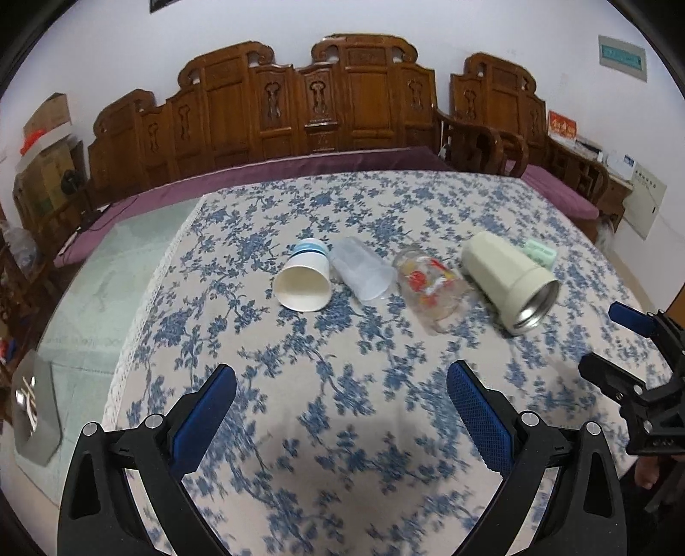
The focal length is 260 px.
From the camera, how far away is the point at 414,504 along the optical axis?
0.553 ft

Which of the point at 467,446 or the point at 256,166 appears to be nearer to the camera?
the point at 467,446

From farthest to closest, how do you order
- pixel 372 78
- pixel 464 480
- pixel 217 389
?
pixel 372 78 > pixel 464 480 > pixel 217 389

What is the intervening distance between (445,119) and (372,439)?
1.259m

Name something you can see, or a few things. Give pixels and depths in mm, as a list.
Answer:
- carved wooden bench (326, 107): 1041 mm
- small green cup (541, 253): 330 mm
- cream steel tumbler (508, 280): 262 mm
- blue-flowered tablecloth (343, 385): 259 mm
- white paper cup (305, 280): 305 mm
- frosted plastic cup (363, 274): 327 mm

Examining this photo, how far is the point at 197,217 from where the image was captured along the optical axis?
20.94 inches

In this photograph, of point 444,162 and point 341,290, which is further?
point 444,162

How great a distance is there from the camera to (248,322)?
319 mm

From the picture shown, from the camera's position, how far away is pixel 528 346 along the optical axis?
270 millimetres

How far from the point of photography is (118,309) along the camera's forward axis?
347 millimetres

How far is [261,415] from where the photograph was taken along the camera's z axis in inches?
9.27

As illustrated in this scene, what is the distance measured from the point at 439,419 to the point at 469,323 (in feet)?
0.441

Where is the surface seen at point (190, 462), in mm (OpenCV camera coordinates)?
(-51, 58, 63)

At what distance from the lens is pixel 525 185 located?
64.1 centimetres

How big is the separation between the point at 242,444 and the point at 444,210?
0.529 meters

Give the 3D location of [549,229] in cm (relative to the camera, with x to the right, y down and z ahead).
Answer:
(48.4, -14.3, 46.2)

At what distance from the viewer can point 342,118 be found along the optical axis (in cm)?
107.4

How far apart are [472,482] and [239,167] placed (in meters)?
1.338
